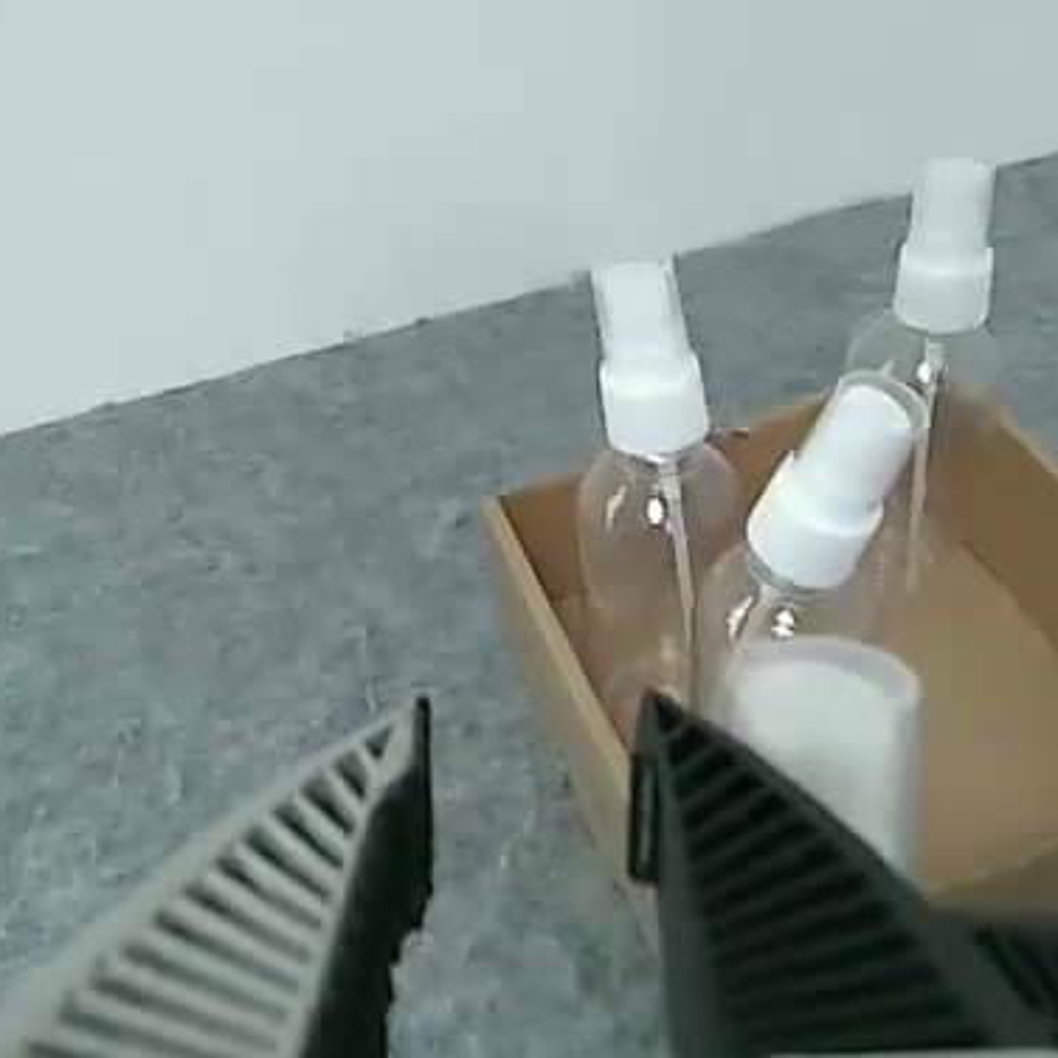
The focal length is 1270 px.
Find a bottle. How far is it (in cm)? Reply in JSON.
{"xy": [659, 496], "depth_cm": 27.7}
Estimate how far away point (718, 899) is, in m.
0.097
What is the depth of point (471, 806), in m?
0.320
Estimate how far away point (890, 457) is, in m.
0.225
